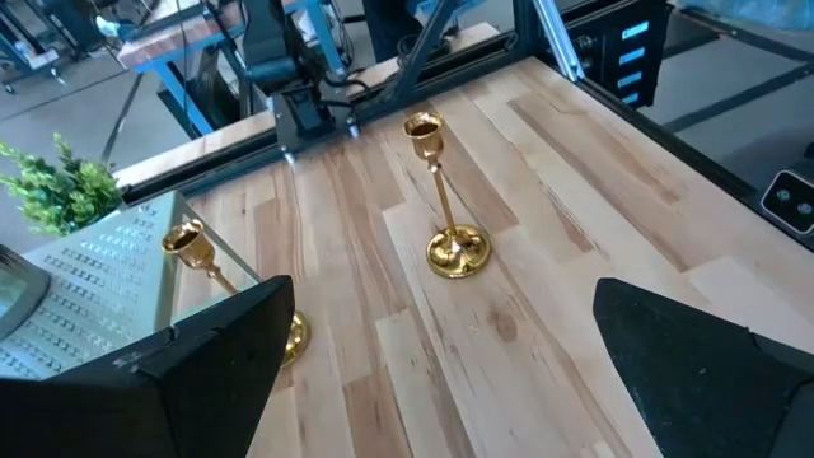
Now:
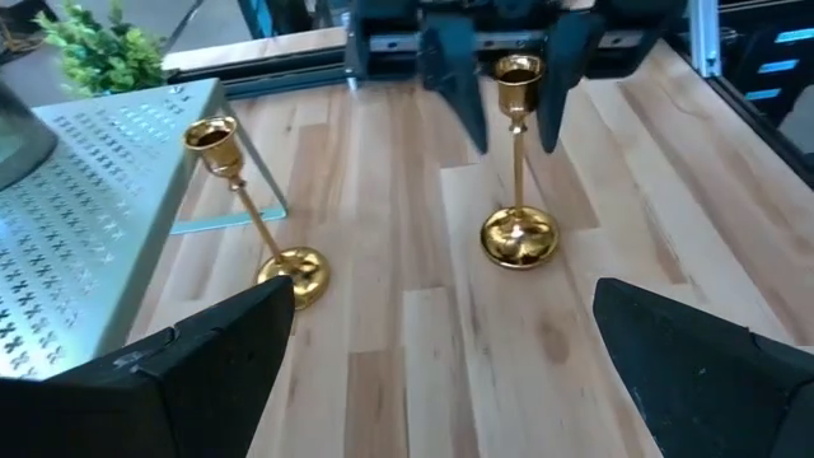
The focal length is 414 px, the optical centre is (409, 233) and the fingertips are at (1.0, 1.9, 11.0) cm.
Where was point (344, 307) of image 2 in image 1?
[329, 349]
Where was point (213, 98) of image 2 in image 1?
[176, 207]
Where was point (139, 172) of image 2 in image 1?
[131, 282]
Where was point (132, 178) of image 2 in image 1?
[127, 289]
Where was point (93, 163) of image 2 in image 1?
[89, 286]
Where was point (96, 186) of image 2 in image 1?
[97, 304]
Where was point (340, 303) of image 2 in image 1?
[325, 347]
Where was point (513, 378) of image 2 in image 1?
[479, 363]
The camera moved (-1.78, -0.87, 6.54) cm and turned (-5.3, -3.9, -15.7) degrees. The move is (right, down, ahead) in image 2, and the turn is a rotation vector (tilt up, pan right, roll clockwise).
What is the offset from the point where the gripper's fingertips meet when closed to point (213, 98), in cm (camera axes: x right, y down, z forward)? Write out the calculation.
Same point in image 1: (176, 207)
Lens distortion: small
Without the rotation = (176, 207) rotated by (5.3, 3.9, 15.7) degrees = (228, 113)
Shift in x = 228 − 213 = 15 px
Pixels from centre = 228 − 409 = -181 px
Depth = (focal length × move right − pixels from centre × move ahead) ÷ shift = (414 × (-1.78) − (-181) × 6.54) ÷ 15 = (-736.92 − (-1183.74)) ÷ 15 = 446.82 ÷ 15 = 29.8 cm
Right of the camera ≈ -14.3 cm
Down from the camera ≈ -9.8 cm
From the fingertips = (right, down, depth) − fingertips = (-14.3, -9.8, 29.8) − (1.0, 1.9, 11.0) = (-15.3, -11.7, 18.8) cm
If I closed now, would that point be between the fingertips? no
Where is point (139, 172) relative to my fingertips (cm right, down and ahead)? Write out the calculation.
Same point in image 1: (131, 282)
Lens distortion: small
Without the rotation = (131, 282) rotated by (5.3, 3.9, 15.7) degrees = (172, 173)
Shift in x = 172 − 139 = 33 px
Pixels from centre = 172 − 409 = -237 px
Depth = (focal length × move right − pixels from centre × move ahead) ÷ shift = (414 × (-1.78) − (-237) × 6.54) ÷ 33 = (-736.92 − (-1549.98)) ÷ 33 = 813.06 ÷ 33 = 24.6 cm
Right of the camera ≈ -16.3 cm
Down from the camera ≈ -3.7 cm
From the fingertips = (right, down, depth) − fingertips = (-16.3, -3.7, 24.6) − (1.0, 1.9, 11.0) = (-17.3, -5.6, 13.6) cm
If I closed now, would that point be between the fingertips? no
